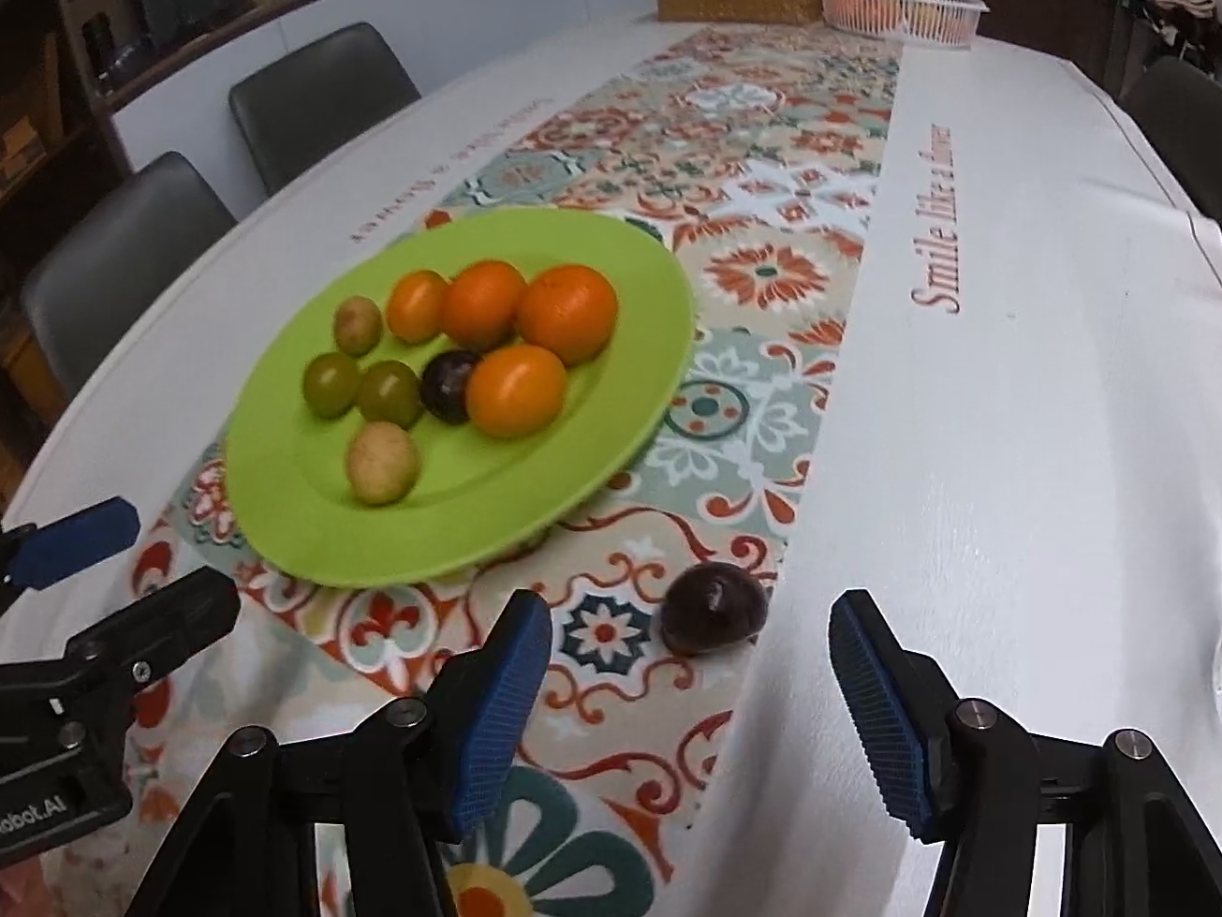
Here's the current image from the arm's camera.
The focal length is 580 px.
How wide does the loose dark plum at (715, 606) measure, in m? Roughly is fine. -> 0.03m.
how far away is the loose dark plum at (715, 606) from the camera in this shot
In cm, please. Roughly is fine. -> 14cm.
